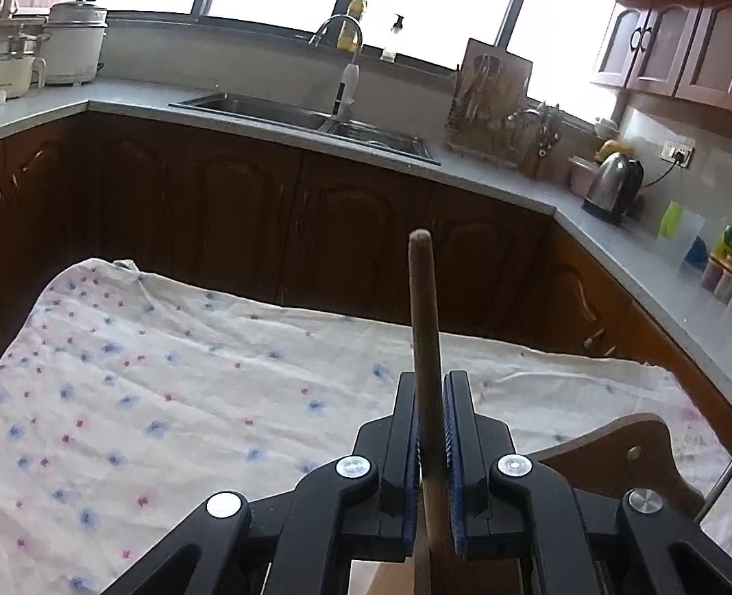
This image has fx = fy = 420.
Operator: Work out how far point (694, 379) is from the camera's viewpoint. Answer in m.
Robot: approximately 0.513 metres
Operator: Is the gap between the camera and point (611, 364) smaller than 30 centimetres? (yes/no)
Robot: no
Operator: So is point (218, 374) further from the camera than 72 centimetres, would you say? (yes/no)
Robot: no
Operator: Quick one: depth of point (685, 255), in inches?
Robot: approximately 38.2 inches
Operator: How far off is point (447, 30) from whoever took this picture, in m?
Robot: approximately 1.478 metres
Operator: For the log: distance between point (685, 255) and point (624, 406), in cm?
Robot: approximately 86.8 centimetres
